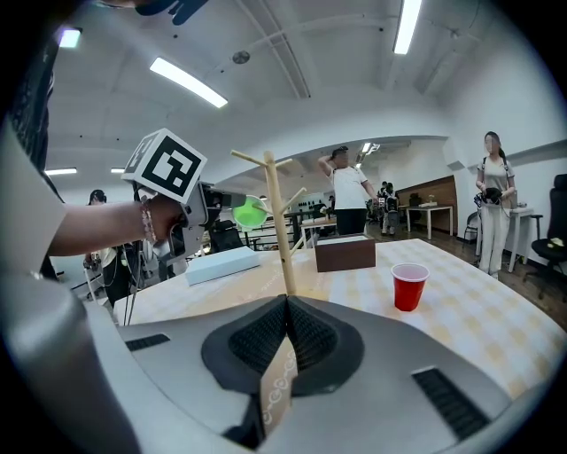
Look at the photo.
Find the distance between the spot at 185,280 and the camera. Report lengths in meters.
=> 0.52 metres
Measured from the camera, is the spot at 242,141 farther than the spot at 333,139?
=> yes
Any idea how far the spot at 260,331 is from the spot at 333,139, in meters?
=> 3.03 metres
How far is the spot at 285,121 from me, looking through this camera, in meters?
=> 2.51 metres
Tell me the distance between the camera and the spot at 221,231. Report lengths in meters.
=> 2.42 metres
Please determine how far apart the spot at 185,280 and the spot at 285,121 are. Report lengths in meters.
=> 3.33 metres
